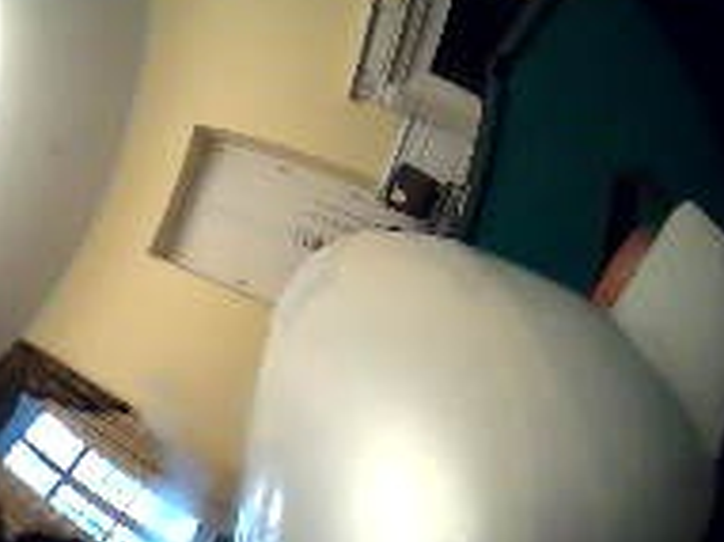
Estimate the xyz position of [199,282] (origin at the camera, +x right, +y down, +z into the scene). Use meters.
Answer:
(-1.539, 0.077, 2.537)

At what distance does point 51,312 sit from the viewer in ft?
6.41

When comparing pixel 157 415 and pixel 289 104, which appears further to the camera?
pixel 289 104

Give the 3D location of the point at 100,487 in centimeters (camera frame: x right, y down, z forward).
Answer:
(-233.0, 210.3, 153.2)

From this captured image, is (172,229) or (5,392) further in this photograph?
(172,229)

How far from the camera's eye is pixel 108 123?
2226 mm

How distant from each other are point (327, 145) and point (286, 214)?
82.6 centimetres

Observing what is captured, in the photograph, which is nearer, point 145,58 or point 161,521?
point 161,521

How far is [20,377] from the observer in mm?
1311

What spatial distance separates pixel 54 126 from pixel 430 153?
363.5 centimetres

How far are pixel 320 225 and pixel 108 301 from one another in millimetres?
2409

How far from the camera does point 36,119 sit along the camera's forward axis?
4.671 feet

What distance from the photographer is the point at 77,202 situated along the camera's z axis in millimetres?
2181

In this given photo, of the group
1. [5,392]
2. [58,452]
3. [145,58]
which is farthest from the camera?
[145,58]

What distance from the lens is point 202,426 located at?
2102 mm

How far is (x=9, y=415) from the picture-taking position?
1.11m

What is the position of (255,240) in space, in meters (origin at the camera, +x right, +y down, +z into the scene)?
(-1.088, -0.344, 2.987)

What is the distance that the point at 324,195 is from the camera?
3.16 m

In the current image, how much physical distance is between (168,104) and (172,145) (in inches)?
19.84

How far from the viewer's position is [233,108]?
2606mm

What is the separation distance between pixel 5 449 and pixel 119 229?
2784 mm

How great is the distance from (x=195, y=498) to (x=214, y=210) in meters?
2.86

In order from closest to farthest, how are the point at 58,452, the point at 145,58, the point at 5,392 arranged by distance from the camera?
1. the point at 5,392
2. the point at 58,452
3. the point at 145,58
